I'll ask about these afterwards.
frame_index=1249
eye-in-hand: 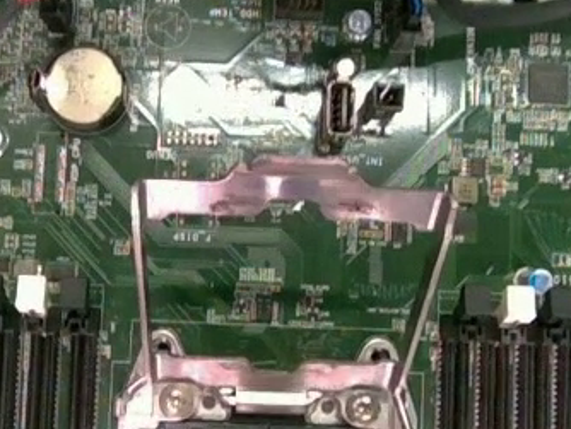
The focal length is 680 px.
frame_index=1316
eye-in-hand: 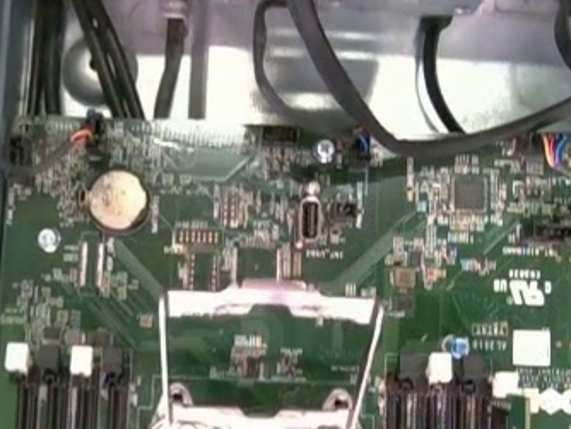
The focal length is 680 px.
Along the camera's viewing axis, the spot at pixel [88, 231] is 23.4 cm out.
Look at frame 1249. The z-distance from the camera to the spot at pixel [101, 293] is 17.3 cm.
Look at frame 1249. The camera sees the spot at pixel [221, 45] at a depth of 18.6 cm.
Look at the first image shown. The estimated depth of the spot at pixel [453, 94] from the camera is 18.9 cm.
